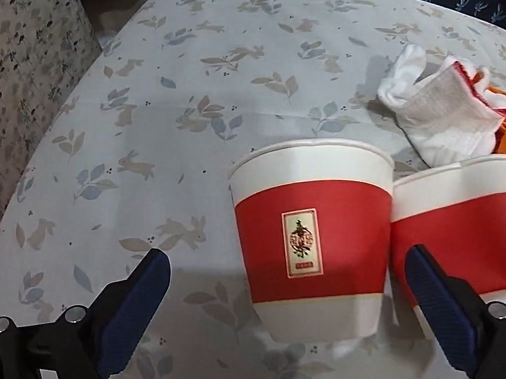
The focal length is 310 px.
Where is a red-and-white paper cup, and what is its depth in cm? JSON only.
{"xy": [312, 205], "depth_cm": 12.7}
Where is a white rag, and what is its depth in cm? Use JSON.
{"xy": [448, 112], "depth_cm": 16.6}
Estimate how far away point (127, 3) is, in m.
0.65
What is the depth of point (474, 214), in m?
0.13
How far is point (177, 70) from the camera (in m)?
0.23
